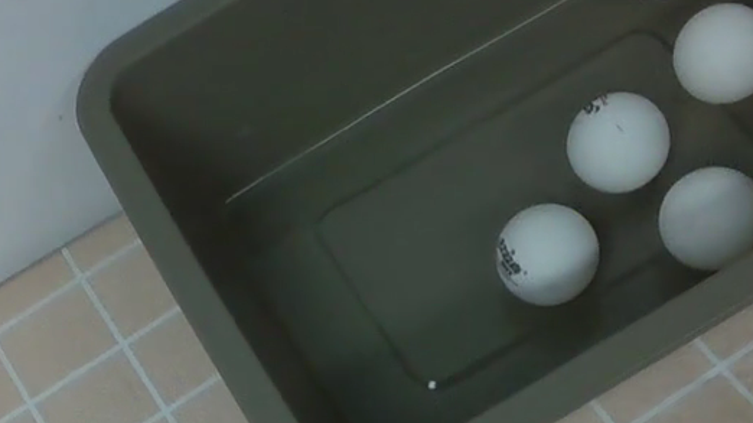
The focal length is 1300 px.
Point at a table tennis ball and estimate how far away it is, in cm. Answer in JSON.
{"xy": [547, 253], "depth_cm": 50.7}
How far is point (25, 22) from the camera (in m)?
0.491
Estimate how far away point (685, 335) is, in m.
0.420
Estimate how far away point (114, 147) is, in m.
0.498
